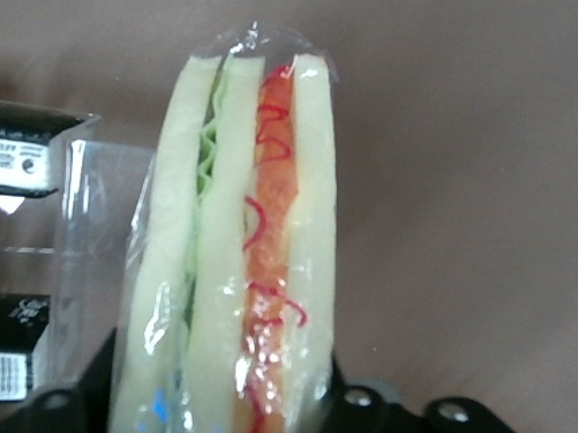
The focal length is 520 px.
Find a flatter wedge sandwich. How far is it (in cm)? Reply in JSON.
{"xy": [224, 379], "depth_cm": 10.8}
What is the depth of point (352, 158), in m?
0.339
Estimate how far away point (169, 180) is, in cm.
13.2
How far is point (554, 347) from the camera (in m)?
0.371
